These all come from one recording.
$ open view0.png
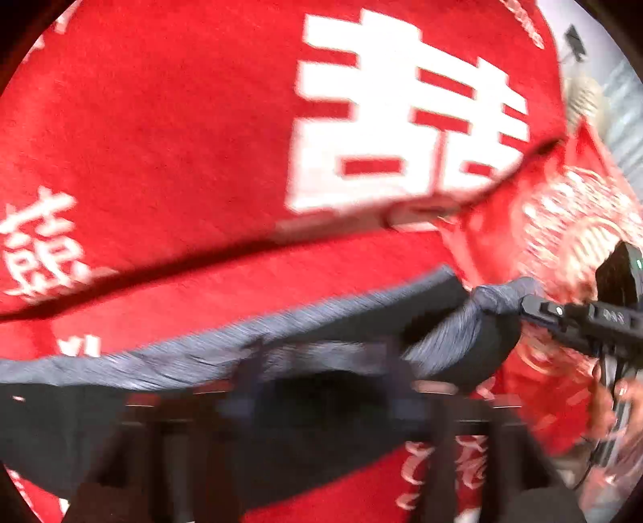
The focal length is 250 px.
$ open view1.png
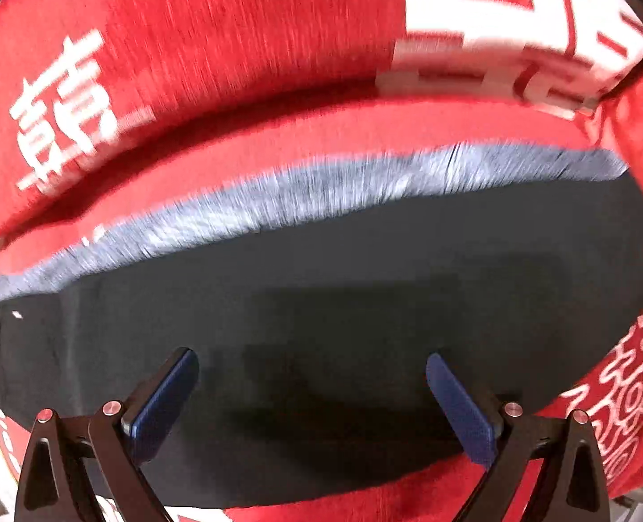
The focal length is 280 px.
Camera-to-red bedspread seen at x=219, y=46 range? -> 5.5 in
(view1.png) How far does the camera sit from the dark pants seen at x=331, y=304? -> 5.7 in
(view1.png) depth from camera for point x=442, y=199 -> 6.2 in
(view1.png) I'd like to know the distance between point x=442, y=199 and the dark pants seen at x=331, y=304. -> 3.7 in
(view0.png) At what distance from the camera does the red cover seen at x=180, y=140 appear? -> 6.0 in
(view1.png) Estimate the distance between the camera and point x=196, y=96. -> 6.5 in
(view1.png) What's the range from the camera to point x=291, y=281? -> 6.0 in
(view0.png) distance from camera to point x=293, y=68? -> 5.8 in
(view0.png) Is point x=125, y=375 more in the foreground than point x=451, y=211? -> Yes
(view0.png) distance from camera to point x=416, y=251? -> 15.0 in
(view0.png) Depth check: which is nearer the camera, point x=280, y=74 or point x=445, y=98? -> Point x=280, y=74
